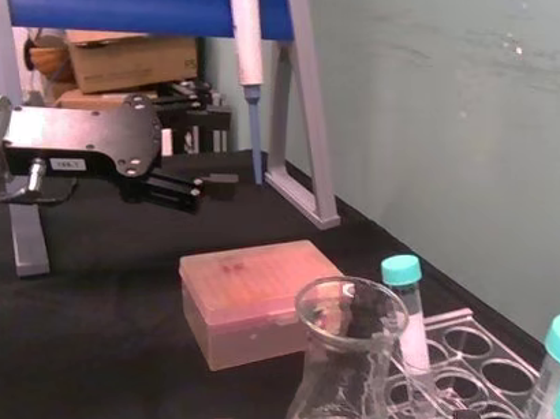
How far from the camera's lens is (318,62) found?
1250 mm

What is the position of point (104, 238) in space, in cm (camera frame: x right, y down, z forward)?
(-18.1, 3.1, 57.2)

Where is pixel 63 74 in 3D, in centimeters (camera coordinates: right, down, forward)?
(-75.8, -47.3, 198.7)

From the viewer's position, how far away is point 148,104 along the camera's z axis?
387 mm

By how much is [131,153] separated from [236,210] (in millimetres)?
300

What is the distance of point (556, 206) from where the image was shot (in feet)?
2.36

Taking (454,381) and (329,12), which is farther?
(329,12)

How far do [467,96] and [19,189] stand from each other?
682 mm

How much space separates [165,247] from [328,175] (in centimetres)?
20.1

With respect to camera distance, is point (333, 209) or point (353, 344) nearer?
point (353, 344)

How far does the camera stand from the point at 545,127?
0.72m

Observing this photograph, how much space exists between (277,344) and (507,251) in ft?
1.77

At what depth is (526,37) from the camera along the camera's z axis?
735 millimetres

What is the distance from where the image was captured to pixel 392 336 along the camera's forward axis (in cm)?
19.0

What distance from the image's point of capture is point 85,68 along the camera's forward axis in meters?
1.77

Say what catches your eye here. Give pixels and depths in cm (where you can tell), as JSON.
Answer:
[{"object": "pink tip box", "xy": [257, 302], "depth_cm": 39.0}, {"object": "pipette stand", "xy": [298, 97]}]

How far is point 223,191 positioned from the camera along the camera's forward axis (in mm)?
371

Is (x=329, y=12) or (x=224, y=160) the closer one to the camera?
(x=224, y=160)
